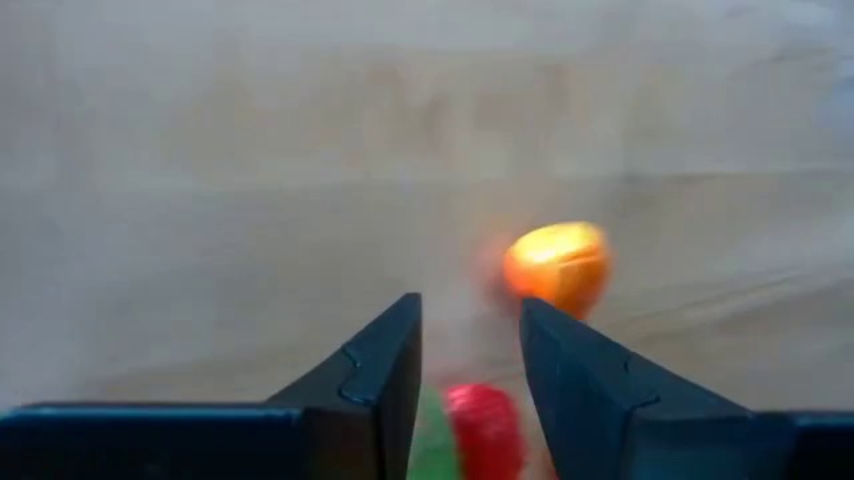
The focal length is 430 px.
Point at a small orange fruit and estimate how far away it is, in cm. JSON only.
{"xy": [555, 259], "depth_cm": 13.0}
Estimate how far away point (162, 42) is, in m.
0.115
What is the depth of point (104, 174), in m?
0.109
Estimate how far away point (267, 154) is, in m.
0.124
